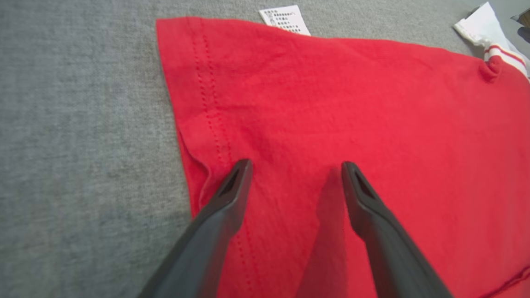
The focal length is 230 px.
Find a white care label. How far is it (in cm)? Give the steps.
Pixel: (282, 17)
Opposite edges: (259, 10), (303, 20)
Apparent size = √((303 − 259)² + (20 − 10)²) = 45 px
Physical size ≈ 2.6 cm
Distance = focal length × physical size / apparent size = 230 × 2.6 / 45 = 13.3 cm
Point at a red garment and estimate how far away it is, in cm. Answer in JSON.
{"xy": [300, 102], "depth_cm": 11.5}
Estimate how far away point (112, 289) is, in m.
0.067
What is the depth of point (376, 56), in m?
0.144
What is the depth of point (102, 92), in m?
0.082
